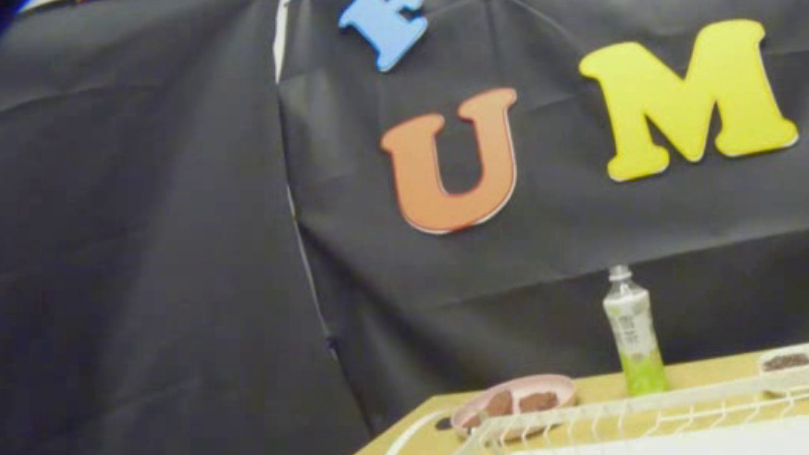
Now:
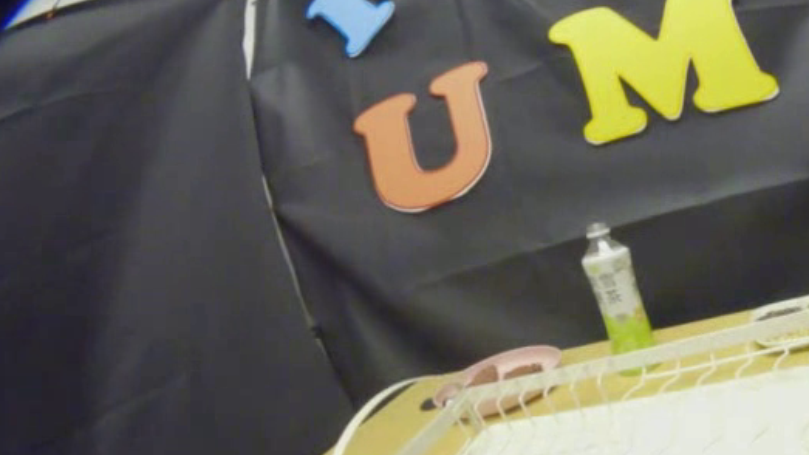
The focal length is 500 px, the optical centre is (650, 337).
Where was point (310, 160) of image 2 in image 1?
[335, 172]
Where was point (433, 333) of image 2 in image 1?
[448, 352]
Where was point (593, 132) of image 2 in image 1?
[616, 168]
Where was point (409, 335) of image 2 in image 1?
[423, 351]
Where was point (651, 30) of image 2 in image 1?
[679, 69]
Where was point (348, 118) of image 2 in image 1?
[376, 133]
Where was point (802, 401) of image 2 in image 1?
[804, 452]
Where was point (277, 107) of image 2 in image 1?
[304, 116]
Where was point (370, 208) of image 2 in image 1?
[393, 225]
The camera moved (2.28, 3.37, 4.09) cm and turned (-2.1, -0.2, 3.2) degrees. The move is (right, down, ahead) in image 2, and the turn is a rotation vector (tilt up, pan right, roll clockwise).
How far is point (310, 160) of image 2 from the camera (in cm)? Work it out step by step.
Same point in image 1: (335, 172)
Lens distortion: too large to triangulate
Estimated depth ~ 83.2 cm
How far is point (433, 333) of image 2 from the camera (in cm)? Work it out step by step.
Same point in image 1: (448, 352)
Lens distortion: too large to triangulate
Estimated depth ~ 92.8 cm
